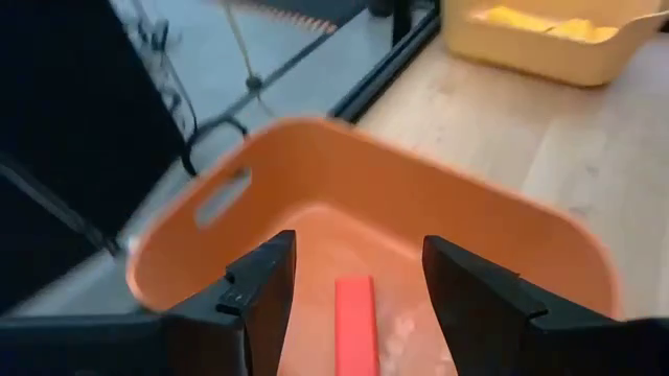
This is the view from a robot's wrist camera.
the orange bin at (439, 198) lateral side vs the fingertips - right
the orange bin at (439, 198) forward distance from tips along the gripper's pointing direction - 95mm
